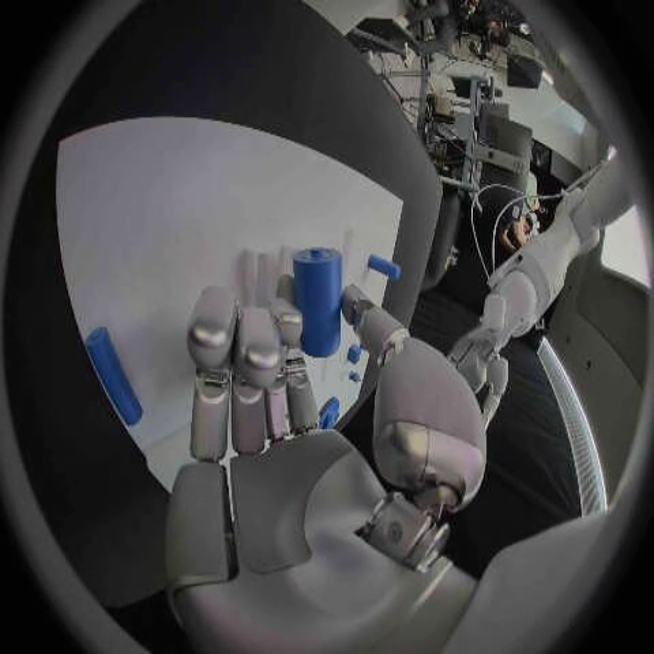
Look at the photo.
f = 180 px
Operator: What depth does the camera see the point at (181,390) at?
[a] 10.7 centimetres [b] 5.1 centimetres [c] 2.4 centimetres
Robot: [a]
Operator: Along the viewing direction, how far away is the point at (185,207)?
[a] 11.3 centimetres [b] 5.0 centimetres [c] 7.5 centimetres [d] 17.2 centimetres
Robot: [c]
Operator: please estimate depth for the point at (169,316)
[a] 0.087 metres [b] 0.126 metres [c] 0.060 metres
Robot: [a]
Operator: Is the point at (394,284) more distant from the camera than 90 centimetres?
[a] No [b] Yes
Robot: [a]
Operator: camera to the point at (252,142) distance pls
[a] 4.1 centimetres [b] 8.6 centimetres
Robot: [b]
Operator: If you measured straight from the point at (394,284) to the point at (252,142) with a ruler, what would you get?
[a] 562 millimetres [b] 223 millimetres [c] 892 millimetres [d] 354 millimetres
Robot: [d]
